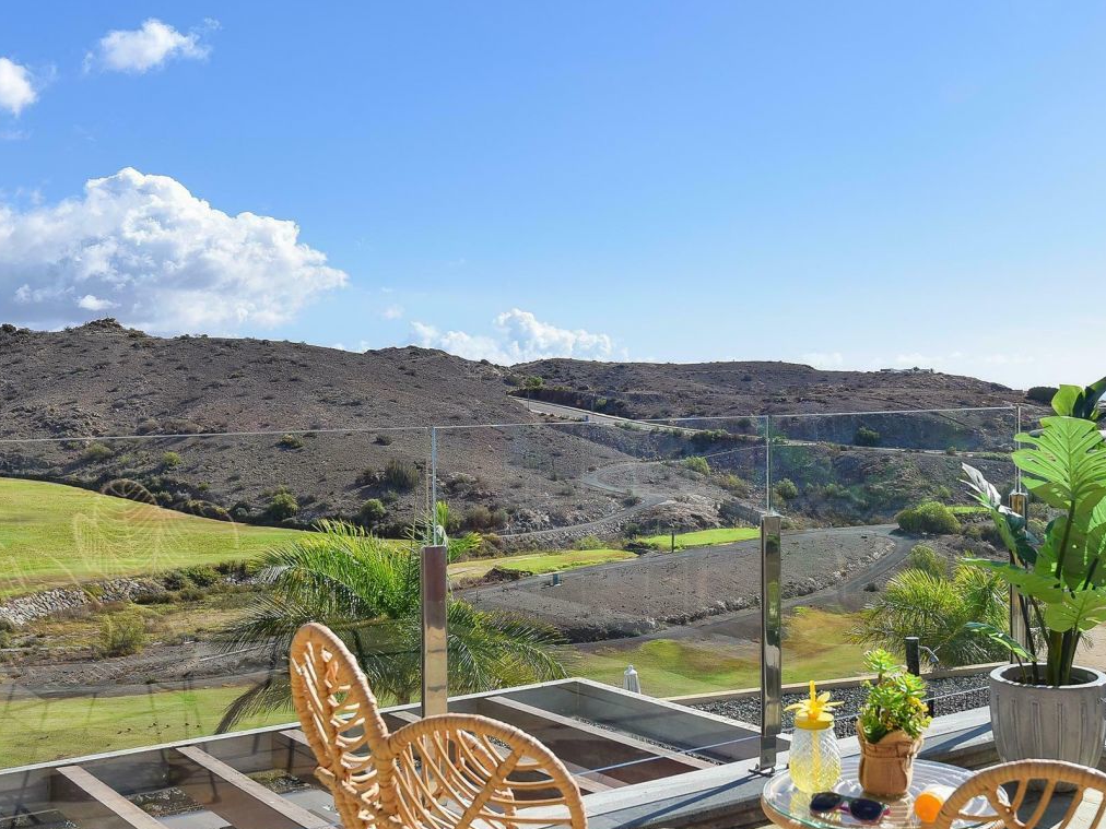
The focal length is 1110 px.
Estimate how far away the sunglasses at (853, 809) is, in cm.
256.4
